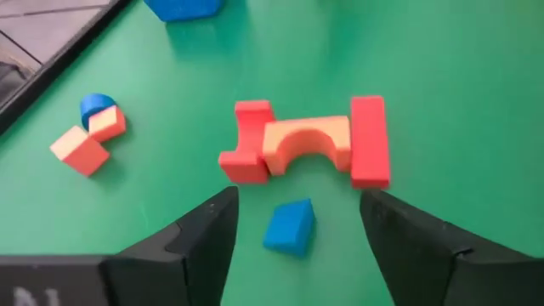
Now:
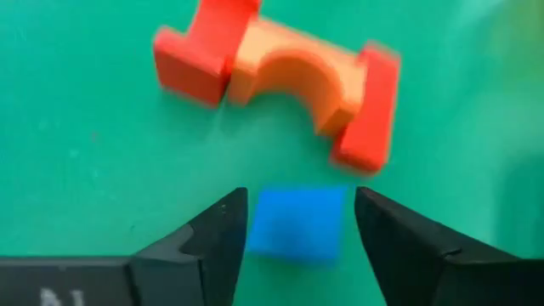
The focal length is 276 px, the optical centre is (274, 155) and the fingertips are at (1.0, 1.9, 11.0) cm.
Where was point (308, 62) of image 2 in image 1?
[307, 134]
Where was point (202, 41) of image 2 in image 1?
[244, 149]
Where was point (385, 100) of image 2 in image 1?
[375, 132]
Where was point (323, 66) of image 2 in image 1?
[317, 132]
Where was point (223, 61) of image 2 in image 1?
[256, 154]
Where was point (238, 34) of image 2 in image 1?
[261, 139]
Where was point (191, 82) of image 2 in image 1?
[247, 175]
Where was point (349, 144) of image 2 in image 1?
[357, 172]
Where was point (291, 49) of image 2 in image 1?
[294, 132]
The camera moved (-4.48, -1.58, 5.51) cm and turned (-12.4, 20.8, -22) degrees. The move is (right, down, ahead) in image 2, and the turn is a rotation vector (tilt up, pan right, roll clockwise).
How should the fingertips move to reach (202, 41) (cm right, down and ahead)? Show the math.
Same point in image 1: (244, 149)
Lens distortion: small
With the camera's turn undone = (244, 149) rotated by (12.4, -20.8, 22) degrees = (151, 51)
Shift in x = 151 - 202 = -51 px
Pixels from centre = 151 - 274 = -123 px
Depth = (focal length * move right - pixels from centre * move ahead) / shift = (276 * (-4.48) - (-123) * 5.51) / (-51) = (-1236.48 - (-677.73)) / (-51) = -558.75 / (-51) = 11.0 cm
Right of the camera = (x - centre x) * depth / focal length = (202 - 274) * 11.0 / 276 = -2.9 cm
Down from the camera = (y - centre y) * depth / focal length = (41 - 155) * 11.0 / 276 = -4.5 cm
Offset = (right, down, depth) - fingertips = (-2.9, -4.5, 11.0) - (1.0, 1.9, 11.0) = (-3.9, -6.4, 0.0) cm
If I closed now, would that point be between the fingertips? no
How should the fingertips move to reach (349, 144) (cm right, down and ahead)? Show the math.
Same point in image 1: (357, 172)
Lens distortion: small
With the camera's turn undone = (357, 172) rotated by (12.4, -20.8, 22) degrees = (256, 123)
Shift in x = 256 - 349 = -93 px
Pixels from centre = 256 - 274 = -18 px
Depth = (focal length * move right - pixels from centre * move ahead) / shift = (276 * (-4.48) - (-18) * 5.51) / (-93) = (-1236.48 - (-99.18)) / (-93) = -1137.3 / (-93) = 12.2 cm
Right of the camera = (x - centre x) * depth / focal length = (349 - 274) * 12.2 / 276 = 3.3 cm
Down from the camera = (y - centre y) * depth / focal length = (144 - 155) * 12.2 / 276 = -0.5 cm
Offset = (right, down, depth) - fingertips = (3.3, -0.5, 12.2) - (1.0, 1.9, 11.0) = (2.3, -2.4, 1.2) cm
If I closed now, would that point be between the fingertips? no
